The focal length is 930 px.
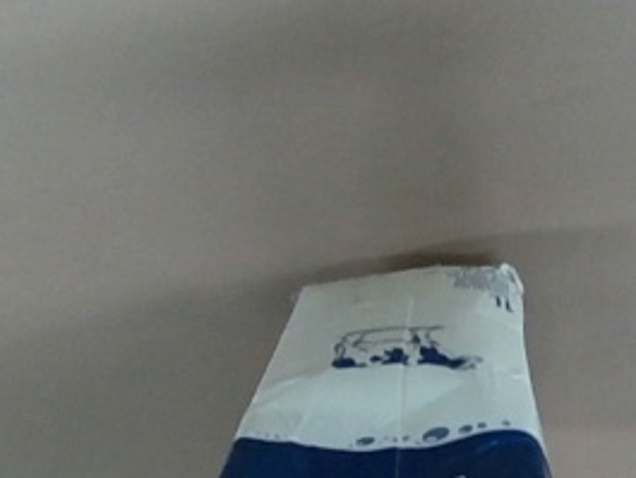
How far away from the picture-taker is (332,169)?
1.076 ft

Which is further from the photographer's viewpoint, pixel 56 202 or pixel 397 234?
pixel 56 202

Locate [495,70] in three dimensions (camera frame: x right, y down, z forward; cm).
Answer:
(5.8, -5.4, 30.6)

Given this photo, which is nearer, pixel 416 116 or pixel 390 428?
pixel 390 428

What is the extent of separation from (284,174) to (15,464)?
0.179m

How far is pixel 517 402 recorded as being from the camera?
0.626 ft

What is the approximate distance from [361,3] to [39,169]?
13.1cm

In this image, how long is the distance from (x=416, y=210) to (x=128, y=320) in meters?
0.120

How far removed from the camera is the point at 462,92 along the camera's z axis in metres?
0.311

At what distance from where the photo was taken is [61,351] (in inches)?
14.78

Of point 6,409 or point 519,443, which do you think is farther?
point 6,409

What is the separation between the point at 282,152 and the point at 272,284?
0.163 ft

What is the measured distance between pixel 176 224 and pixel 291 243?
0.043 m

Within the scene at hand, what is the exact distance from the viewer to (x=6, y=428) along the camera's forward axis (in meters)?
0.394

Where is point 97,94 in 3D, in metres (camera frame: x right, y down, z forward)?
(-0.074, -0.048, 0.335)

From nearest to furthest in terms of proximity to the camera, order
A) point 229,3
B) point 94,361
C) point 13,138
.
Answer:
point 229,3, point 13,138, point 94,361

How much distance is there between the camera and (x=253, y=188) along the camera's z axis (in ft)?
1.103

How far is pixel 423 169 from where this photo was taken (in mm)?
321

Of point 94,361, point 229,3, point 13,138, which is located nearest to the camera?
point 229,3

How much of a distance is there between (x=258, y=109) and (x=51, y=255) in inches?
3.94

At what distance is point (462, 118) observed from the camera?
1.028 ft

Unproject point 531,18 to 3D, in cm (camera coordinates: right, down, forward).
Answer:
(6.8, -6.9, 29.8)

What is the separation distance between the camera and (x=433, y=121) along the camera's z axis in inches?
12.42
